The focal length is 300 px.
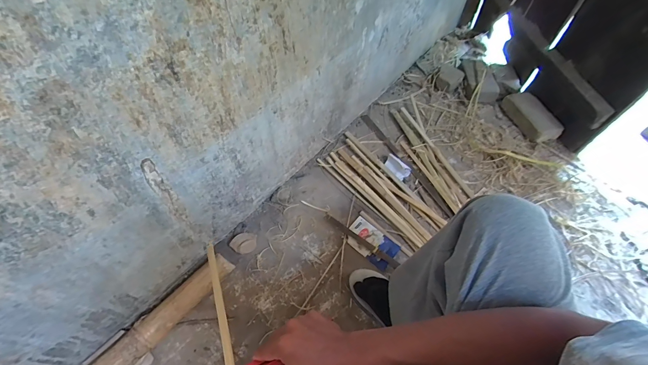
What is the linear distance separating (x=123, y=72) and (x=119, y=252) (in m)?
0.36

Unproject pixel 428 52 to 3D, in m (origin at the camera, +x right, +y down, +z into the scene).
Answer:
(0.470, -0.582, 1.357)

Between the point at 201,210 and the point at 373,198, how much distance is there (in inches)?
19.02

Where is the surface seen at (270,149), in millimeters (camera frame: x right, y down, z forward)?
(-143, -87, 805)

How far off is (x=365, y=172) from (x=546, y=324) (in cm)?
67.9

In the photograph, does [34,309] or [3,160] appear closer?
[3,160]

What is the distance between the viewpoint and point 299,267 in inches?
32.52

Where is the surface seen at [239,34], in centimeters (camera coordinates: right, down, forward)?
(-14.9, -26.0, 53.5)

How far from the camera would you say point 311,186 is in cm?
95.8

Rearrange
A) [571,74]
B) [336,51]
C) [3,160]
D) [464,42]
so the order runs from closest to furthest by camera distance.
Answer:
[3,160], [336,51], [571,74], [464,42]

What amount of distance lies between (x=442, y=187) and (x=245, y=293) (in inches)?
25.63

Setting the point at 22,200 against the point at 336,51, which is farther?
the point at 336,51

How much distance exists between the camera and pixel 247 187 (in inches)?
32.32

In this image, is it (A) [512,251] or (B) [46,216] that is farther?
(B) [46,216]

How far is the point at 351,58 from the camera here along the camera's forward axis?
0.88m

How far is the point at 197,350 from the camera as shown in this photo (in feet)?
2.34

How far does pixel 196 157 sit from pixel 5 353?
459mm

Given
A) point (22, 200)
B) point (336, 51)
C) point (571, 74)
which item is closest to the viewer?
point (22, 200)

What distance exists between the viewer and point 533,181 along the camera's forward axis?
969 millimetres

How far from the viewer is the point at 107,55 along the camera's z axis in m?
0.40

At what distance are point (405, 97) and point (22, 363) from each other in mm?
1261

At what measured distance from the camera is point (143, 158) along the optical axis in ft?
1.71

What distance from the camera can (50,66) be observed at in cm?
35.6
